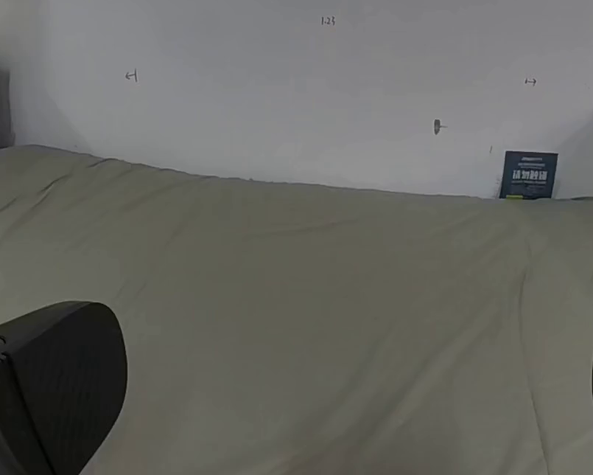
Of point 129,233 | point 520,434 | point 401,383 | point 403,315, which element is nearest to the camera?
point 520,434

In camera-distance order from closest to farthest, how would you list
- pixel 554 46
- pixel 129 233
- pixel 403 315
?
1. pixel 403 315
2. pixel 129 233
3. pixel 554 46

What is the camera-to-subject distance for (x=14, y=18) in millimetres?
1243

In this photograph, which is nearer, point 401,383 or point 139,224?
point 401,383

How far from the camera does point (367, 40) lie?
1.053 metres

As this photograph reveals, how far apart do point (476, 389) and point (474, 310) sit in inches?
6.92

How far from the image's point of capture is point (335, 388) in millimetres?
536

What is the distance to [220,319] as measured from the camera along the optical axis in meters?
0.655

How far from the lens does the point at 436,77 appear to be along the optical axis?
3.490ft

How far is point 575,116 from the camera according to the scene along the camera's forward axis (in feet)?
3.369

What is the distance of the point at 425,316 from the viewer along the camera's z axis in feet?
2.153

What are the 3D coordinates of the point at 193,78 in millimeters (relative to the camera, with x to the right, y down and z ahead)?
(-329, -469, 1202)

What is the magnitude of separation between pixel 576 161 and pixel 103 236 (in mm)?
1311

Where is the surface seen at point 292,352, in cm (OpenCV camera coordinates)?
(-0.8, 16.5, 59.5)

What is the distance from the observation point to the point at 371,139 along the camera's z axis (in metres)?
1.180

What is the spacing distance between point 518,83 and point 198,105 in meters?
0.977

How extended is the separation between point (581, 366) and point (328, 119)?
0.922 m

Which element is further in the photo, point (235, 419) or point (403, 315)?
point (403, 315)

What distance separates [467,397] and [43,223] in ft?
2.906

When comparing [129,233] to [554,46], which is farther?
[554,46]

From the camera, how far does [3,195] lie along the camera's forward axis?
947 millimetres

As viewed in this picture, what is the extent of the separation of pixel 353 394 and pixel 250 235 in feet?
1.491

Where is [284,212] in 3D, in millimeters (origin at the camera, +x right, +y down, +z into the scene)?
(-28, -60, 1003)
